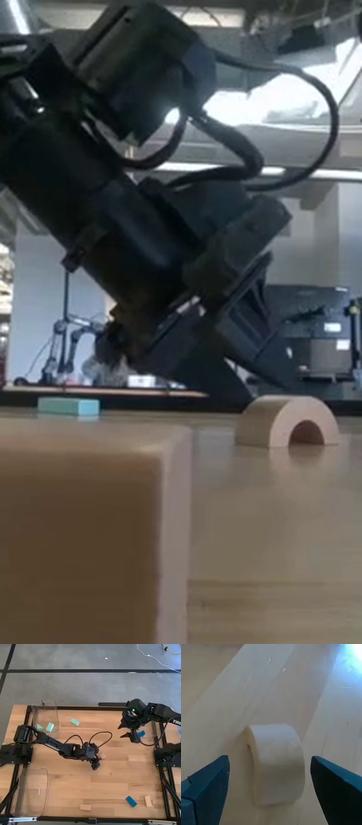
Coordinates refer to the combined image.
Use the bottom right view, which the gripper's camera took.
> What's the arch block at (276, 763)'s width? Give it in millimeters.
35 millimeters.
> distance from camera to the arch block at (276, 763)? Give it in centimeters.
12.2 centimeters.
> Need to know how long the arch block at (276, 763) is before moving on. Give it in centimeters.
5.9 centimeters.
